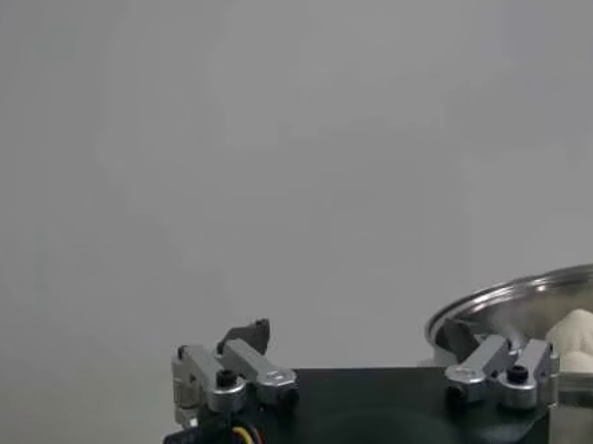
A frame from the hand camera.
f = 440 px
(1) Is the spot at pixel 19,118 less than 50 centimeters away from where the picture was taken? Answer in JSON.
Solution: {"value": false}
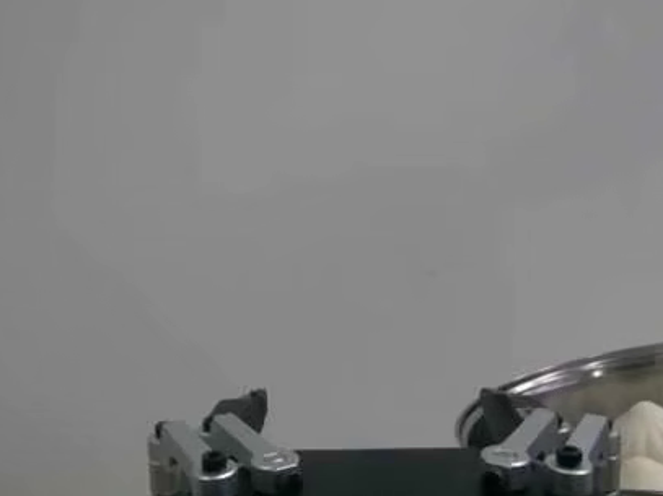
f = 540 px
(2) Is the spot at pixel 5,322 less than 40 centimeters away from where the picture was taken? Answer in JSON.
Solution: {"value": false}
